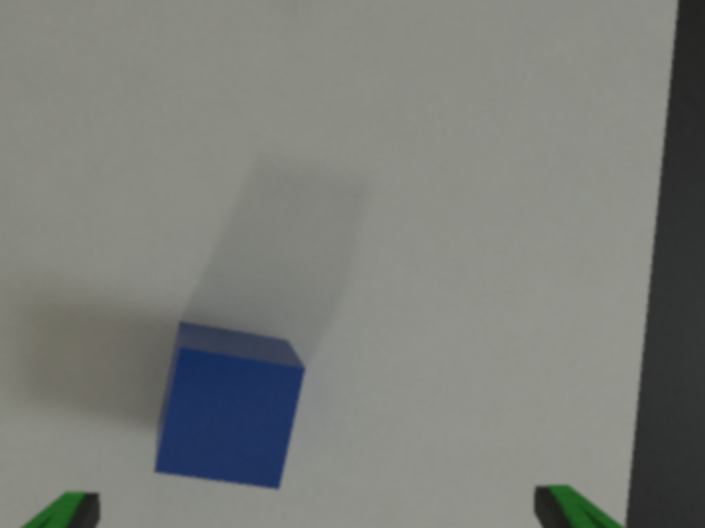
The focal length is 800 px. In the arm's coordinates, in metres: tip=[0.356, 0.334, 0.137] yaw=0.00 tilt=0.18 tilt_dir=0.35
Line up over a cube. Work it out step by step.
Cube: pixel (229, 406)
Where the gripper would land: (283, 419)
Gap right in the picture ≈ -0.012 m
Gap up in the picture ≈ 0.003 m
Picture right, in the arm's axes = (cos(yaw), sin(yaw)) = (cos(0.00), sin(0.00)) = (1.000, 0.000)
Picture up, in the arm's axes = (-sin(yaw), cos(yaw)) = (0.000, 1.000)
Move = gap right × picture right + gap up × picture up = -0.012 × (1.000, 0.000) + 0.003 × (0.000, 1.000) = (-0.012, 0.003) m
Target = tip + move = (0.356, 0.334) + (-0.012, 0.003) = (0.344, 0.337) m
Distance to move = √((-0.012)² + 0.003²) = 0.012 m
Lined up before moving (within 0.02 m)? 0.012 < 0.02, so yes
